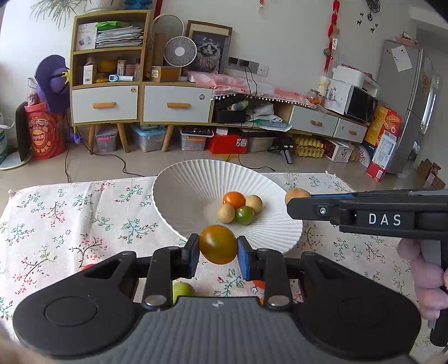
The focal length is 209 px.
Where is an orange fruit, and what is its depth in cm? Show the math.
Position in the image: (233, 199)
Edge pixels: (224, 194), (244, 205)
Span in the image = sqrt((244 - 224)^2 + (205 - 194)^2) = 23 px
True span: about 3.3 cm
Depth = focal length * true span / span in the image = 209 * 3.3 / 23 = 30.0 cm
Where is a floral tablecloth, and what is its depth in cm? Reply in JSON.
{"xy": [70, 218], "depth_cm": 24.6}
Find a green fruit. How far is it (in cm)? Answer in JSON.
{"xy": [182, 290], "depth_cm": 17.9}
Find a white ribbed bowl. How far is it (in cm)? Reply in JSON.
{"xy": [182, 193], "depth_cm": 29.1}
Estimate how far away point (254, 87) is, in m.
1.075
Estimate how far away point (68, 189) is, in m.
0.292
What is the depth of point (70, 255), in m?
0.200
